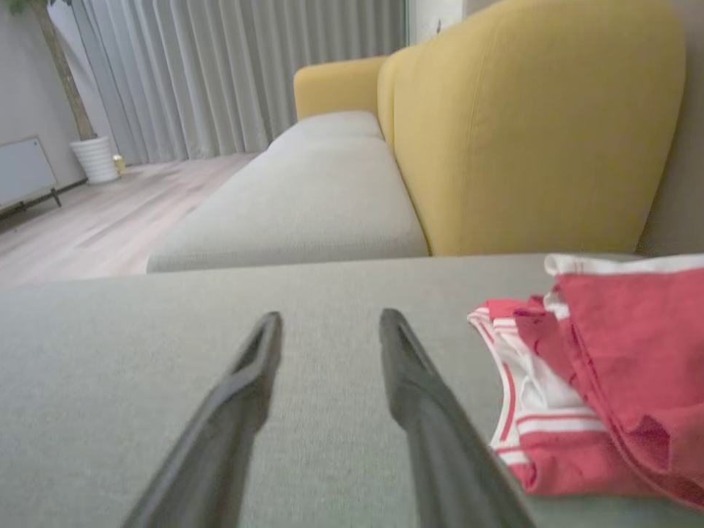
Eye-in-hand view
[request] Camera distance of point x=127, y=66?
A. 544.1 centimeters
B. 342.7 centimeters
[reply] B.
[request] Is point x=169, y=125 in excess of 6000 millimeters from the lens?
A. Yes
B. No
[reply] B.
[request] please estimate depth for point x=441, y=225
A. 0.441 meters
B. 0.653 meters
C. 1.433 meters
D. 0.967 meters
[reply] B.
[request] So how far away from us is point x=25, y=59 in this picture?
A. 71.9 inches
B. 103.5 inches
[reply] B.
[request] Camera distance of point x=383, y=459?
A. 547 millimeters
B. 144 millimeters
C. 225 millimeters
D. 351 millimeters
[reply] C.
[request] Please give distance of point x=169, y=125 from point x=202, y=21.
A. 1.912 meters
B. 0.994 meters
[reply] B.
